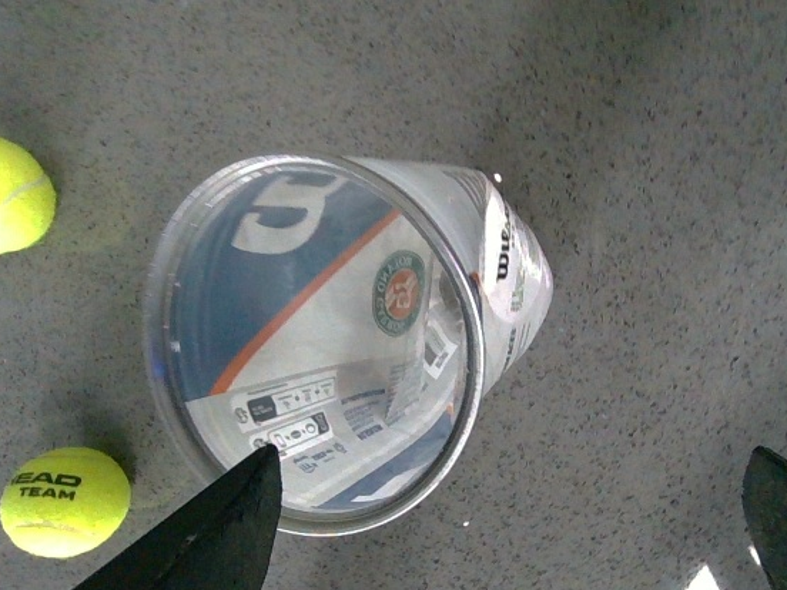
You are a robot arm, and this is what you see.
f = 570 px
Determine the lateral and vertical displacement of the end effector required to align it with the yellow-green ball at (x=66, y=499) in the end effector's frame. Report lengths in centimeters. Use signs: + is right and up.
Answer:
[-23.3, -16.8]
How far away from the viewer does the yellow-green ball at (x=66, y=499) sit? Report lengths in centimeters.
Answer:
32.6
